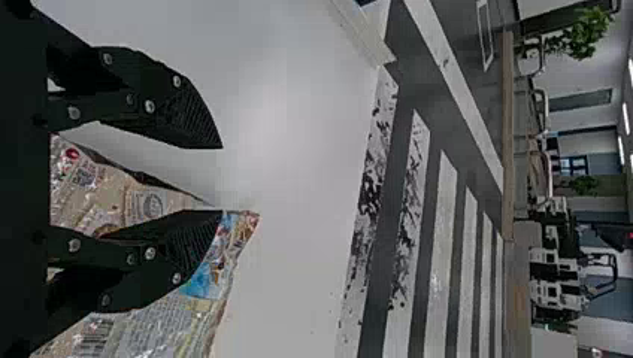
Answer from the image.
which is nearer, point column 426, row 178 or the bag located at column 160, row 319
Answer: the bag located at column 160, row 319
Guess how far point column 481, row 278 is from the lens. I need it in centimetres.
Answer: 427.8 centimetres
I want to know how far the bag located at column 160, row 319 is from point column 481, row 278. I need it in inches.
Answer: 187.9 inches
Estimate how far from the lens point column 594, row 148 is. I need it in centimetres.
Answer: 1156.9 centimetres
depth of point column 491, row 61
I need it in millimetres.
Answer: 5862 millimetres
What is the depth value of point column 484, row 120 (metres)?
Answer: 5.010 metres
